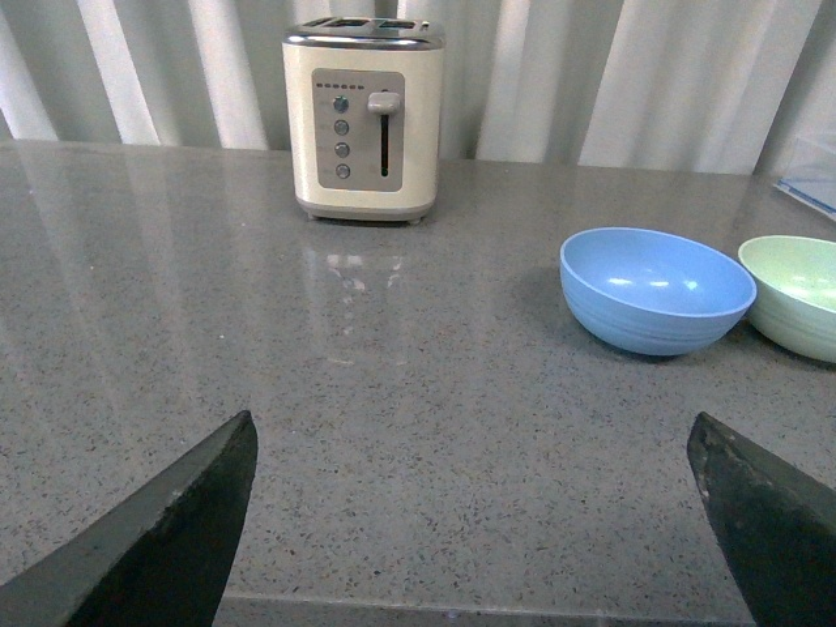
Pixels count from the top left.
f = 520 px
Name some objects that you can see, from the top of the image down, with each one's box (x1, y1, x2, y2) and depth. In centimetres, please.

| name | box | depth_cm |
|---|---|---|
| cream toaster | [282, 17, 444, 221] | 46.9 |
| clear plastic container | [776, 133, 836, 219] | 73.9 |
| blue bowl | [560, 227, 756, 355] | 42.5 |
| light green bowl | [738, 235, 836, 363] | 34.7 |

